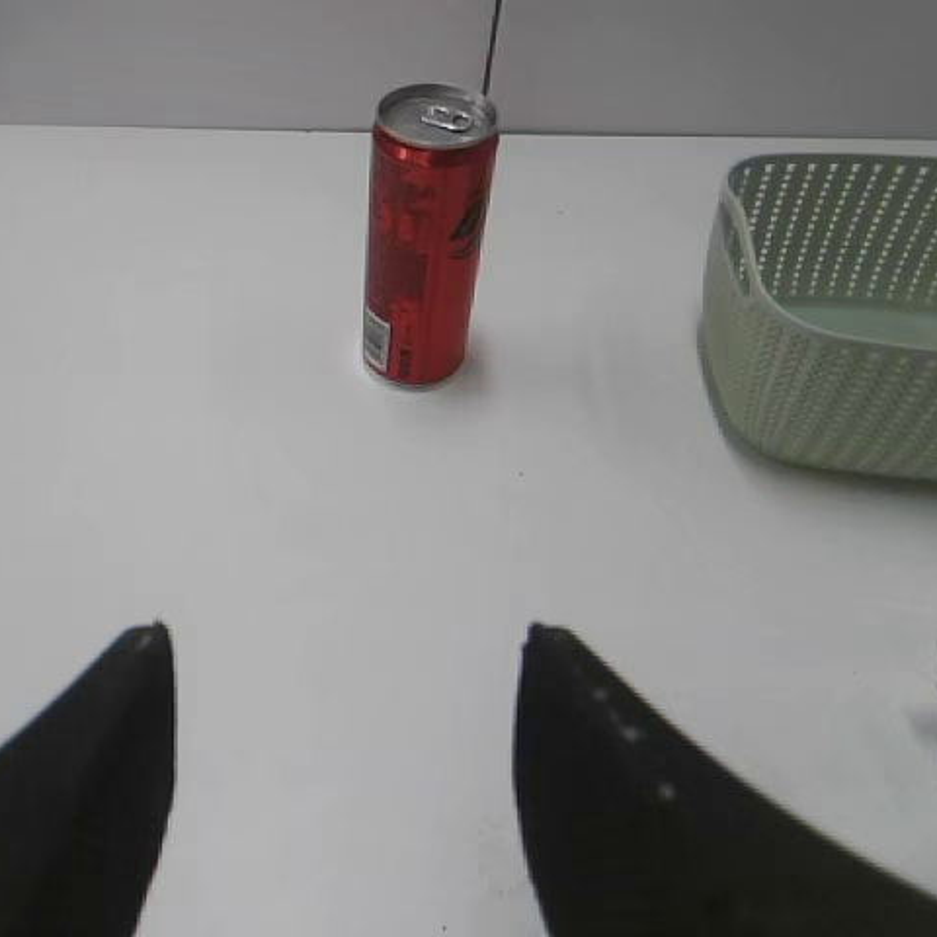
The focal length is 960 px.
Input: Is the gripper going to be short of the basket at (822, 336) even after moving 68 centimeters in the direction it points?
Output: No.
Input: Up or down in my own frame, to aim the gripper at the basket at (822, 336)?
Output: Shift down.
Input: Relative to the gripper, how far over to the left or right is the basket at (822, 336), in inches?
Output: That's 8.2 inches to the right.
